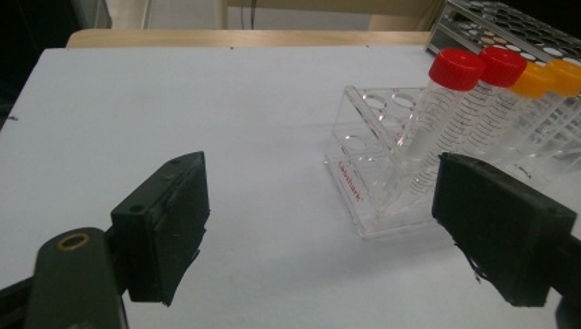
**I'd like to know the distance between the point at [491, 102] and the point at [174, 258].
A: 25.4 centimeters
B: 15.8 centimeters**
B

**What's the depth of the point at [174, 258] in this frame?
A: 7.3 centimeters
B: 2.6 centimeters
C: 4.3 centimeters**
A

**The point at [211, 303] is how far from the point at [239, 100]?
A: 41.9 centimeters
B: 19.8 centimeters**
B

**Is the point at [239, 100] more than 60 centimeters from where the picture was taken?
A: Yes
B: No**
B

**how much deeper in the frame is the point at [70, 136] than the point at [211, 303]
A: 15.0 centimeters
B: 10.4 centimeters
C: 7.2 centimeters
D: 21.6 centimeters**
C

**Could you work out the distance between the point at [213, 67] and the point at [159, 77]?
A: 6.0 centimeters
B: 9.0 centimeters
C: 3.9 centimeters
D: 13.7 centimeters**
A

